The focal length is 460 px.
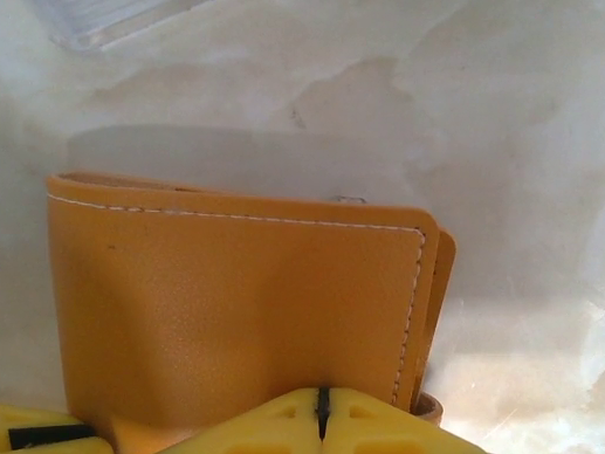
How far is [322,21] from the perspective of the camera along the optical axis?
8.4 centimetres

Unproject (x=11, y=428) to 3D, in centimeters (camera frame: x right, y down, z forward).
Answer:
(-5.8, 4.0, 9.2)

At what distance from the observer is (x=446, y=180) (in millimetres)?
93

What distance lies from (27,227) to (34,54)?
0.034 metres

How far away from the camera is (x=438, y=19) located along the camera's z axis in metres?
0.084

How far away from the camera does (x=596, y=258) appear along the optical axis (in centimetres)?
9.8

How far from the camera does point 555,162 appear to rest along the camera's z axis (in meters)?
0.091

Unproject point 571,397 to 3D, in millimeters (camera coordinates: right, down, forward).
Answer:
(67, 42, 109)

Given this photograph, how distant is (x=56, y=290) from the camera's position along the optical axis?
0.091 meters

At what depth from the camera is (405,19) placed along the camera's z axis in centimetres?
8.4

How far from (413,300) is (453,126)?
0.114 ft

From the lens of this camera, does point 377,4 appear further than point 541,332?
No

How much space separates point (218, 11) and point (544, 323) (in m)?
0.096

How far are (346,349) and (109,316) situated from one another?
0.045 metres

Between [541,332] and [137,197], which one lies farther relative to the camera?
[541,332]

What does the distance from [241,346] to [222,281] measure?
1.4cm

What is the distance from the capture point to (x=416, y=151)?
0.299 feet

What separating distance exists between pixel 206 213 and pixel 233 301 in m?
0.017

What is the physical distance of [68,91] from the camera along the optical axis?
88 mm

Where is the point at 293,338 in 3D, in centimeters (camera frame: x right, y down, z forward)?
(-0.2, 2.1, 8.7)
